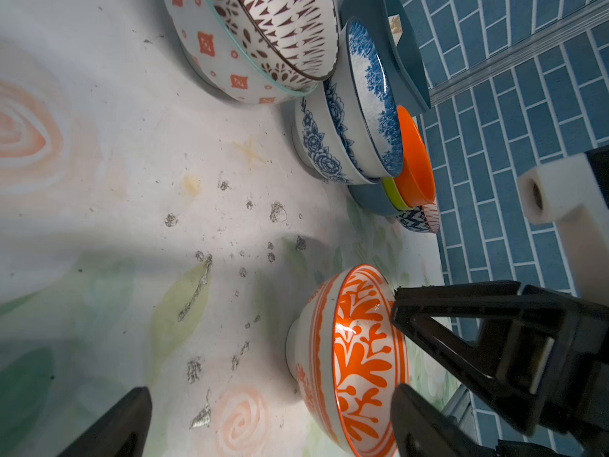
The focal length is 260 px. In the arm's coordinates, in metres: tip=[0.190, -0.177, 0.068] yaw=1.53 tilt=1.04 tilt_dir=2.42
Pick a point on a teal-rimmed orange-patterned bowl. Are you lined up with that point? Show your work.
Teal-rimmed orange-patterned bowl: pixel (225, 67)
Where the gripper would land if lowered vertically: (185, 369)
Gap right in the image ≈ -0.014 m (measured parallel to the ground, though from here the point appears right of the landing spot)
Gap up in the image ≈ 0.144 m
Image right, in the arm's axes = (cos(yaw), sin(yaw)) = (cos(1.53), sin(1.53)) = (0.041, 0.999)
Image up, in the arm's axes = (-sin(yaw), cos(yaw)) = (-0.999, 0.041)
Move = gap right × image right + gap up × image up = -0.014 × (0.041, 0.999) + 0.144 × (-0.999, 0.041) = (-0.144, -0.008) m
Goal = tip + move = (0.190, -0.177) + (-0.144, -0.008) = (0.046, -0.185) m
Length of the move = √((-0.144)² + (-0.008)²) = 0.144 m
Lined up (within 0.02 m)? 0.144 ≥ 0.02, so no
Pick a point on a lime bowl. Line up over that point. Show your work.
Lime bowl: pixel (394, 194)
Where the gripper would land if lowered vertically: (185, 369)
Gap right in the image ≈ 0.208 m
Gap up in the image ≈ 0.147 m
Image right, in the arm's axes = (cos(yaw), sin(yaw)) = (cos(1.53), sin(1.53)) = (0.041, 0.999)
Image up, in the arm's axes = (-sin(yaw), cos(yaw)) = (-0.999, 0.041)
Move = gap right × image right + gap up × image up = 0.208 × (0.041, 0.999) + 0.147 × (-0.999, 0.041) = (-0.138, 0.214) m
Goal = tip + move = (0.190, -0.177) + (-0.138, 0.214) = (0.052, 0.037) m
Length of the move = √((-0.138)² + 0.214²) = 0.255 m
Lined up already (within 0.02 m)? 0.255 ≥ 0.02, so no
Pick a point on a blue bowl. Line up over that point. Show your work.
Blue bowl: pixel (371, 199)
Where the gripper would land if lowered vertically: (185, 369)
Gap right in the image ≈ 0.211 m
Gap up in the image ≈ 0.151 m
Image right, in the arm's axes = (cos(yaw), sin(yaw)) = (cos(1.53), sin(1.53)) = (0.041, 0.999)
Image up, in the arm's axes = (-sin(yaw), cos(yaw)) = (-0.999, 0.041)
Move = gap right × image right + gap up × image up = 0.211 × (0.041, 0.999) + 0.151 × (-0.999, 0.041) = (-0.142, 0.217) m
Goal = tip + move = (0.190, -0.177) + (-0.142, 0.217) = (0.048, 0.040) m
Length of the move = √((-0.142)² + 0.217²) = 0.259 m
Lined up already (within 0.02 m)? 0.259 ≥ 0.02, so no
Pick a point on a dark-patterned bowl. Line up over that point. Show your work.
Dark-patterned bowl: pixel (413, 220)
Where the gripper would land if lowered vertically: (185, 369)
Gap right in the image ≈ 0.319 m
Gap up in the image ≈ 0.150 m
Image right, in the arm's axes = (cos(yaw), sin(yaw)) = (cos(1.53), sin(1.53)) = (0.041, 0.999)
Image up, in the arm's axes = (-sin(yaw), cos(yaw)) = (-0.999, 0.041)
Move = gap right × image right + gap up × image up = 0.319 × (0.041, 0.999) + 0.150 × (-0.999, 0.041) = (-0.137, 0.325) m
Goal = tip + move = (0.190, -0.177) + (-0.137, 0.325) = (0.053, 0.148) m
Length of the move = √((-0.137)² + 0.325²) = 0.353 m
Lined up already (within 0.02 m)? 0.353 ≥ 0.02, so no
